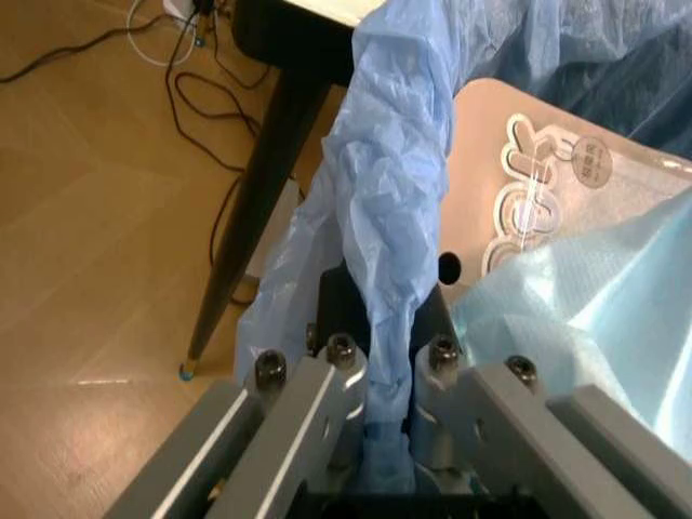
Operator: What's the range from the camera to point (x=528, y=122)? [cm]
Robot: Somewhere near 11.9 centimeters.
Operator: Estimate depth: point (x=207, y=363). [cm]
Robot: 80.4 centimeters, roughly.
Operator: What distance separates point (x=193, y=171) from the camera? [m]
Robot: About 0.931 meters from the camera.
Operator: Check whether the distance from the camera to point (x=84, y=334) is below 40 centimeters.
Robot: no
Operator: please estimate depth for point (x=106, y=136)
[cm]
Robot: The depth is 85.8 centimeters.
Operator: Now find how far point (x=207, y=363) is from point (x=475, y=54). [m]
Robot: Close to 0.802 meters.
